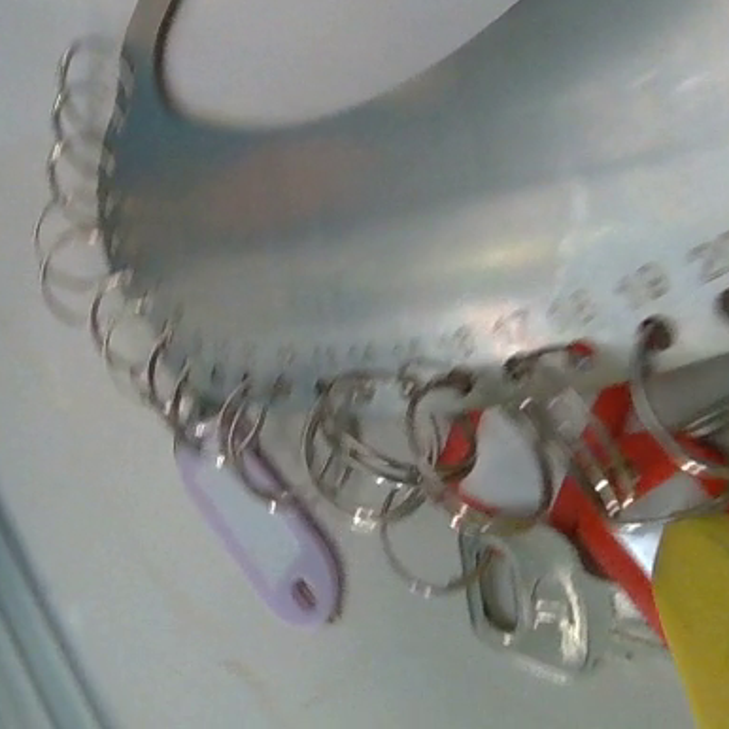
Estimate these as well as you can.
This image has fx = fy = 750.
Q1. Which of the bare metal key at column 529, row 605 or the purple tag at column 265, row 552 could be slid right, as the camera sees it, without getting any closer to the other?
A1. the bare metal key

Q2. Reading the photo as a north-up map, which of the red-headed key at column 599, row 474 or the bare metal key at column 529, row 605 would you reach first when walking in from its southern edge?
A2. the bare metal key

Q3. Someone says the purple tag at column 265, row 552 is nearer to the camera than the red-headed key at column 599, row 474. Are they right?
A3. no

Q4. If a photographer sorted just the red-headed key at column 599, row 474 and the purple tag at column 265, row 552 into near and far layers, would the red-headed key at column 599, row 474 go in the background or the foreground?
A4. the foreground

Q5. Suppose a coordinate system puts the bare metal key at column 529, row 605 at a lower x than the purple tag at column 265, row 552. Toward which image side, left or right, does x increase?
A5. left

